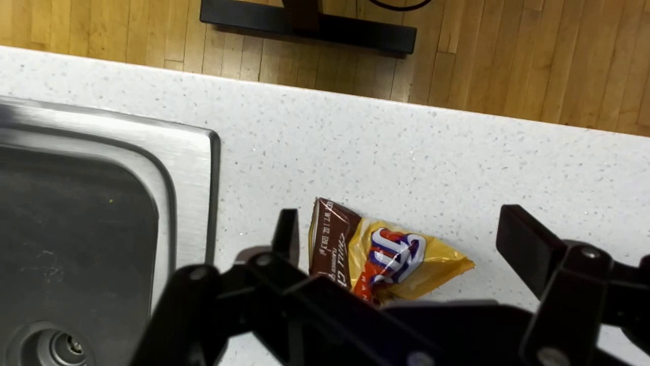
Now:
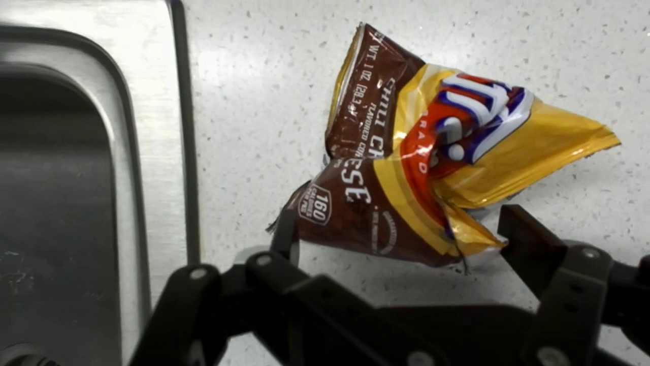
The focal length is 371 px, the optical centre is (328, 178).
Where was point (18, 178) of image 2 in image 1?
[60, 196]
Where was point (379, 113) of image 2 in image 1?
[339, 255]
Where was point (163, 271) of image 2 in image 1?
hidden
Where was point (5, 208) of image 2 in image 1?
[46, 217]
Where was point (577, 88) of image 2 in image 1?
[474, 236]
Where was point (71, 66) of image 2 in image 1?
[134, 165]
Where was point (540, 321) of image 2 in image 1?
on the gripper
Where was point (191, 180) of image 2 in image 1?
[209, 256]
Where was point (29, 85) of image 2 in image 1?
[98, 165]
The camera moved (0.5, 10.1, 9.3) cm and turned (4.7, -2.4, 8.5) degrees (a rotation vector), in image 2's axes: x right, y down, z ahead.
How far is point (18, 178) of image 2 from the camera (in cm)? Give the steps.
In image 1: (60, 196)
Lens distortion: small
With the camera's turn undone = (60, 196) rotated by (-4.7, 2.4, -8.5) degrees = (88, 263)
Parallax in y = 263 - 178 = 85 px
Pixels from centre = 263 - 178 = 85 px
Depth = (focal length · move down - pixels from centre · move ahead) / parallax = (371 · 10.1 - 85 · 9.3) / 85 = (3747.1 - 790.5) / 85 = 2956.6 / 85 = 34.8 cm
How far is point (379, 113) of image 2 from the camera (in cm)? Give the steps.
In image 1: (339, 255)
Lens distortion: small
With the camera's turn undone = (339, 255) rotated by (-4.7, 2.4, -8.5) degrees = (369, 284)
Parallax in y = 284 - 113 = 171 px
Pixels from centre = 284 - 178 = 106 px
Depth = (focal length · move down - pixels from centre · move ahead) / parallax = (371 · 10.1 - 106 · 9.3) / 171 = (3747.1 - 985.8) / 171 = 2761.3 / 171 = 16.1 cm
